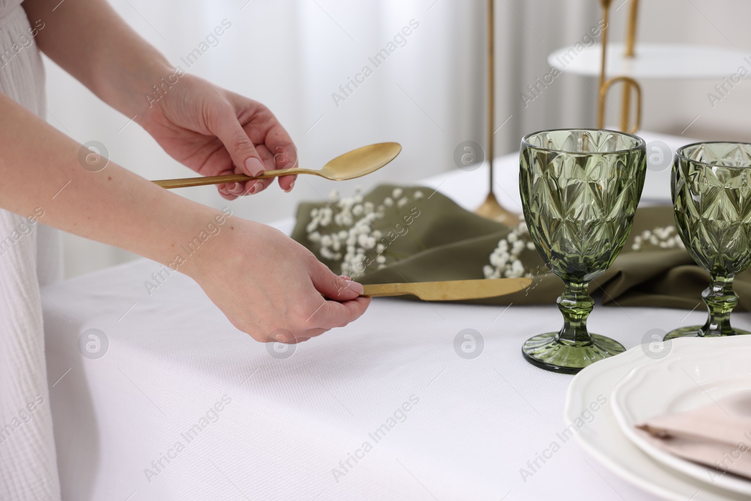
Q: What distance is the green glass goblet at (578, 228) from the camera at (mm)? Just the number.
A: 699
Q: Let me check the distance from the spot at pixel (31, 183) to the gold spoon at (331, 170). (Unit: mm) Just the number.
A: 269
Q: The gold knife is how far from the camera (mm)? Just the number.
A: 730
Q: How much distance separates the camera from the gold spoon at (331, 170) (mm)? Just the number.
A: 865
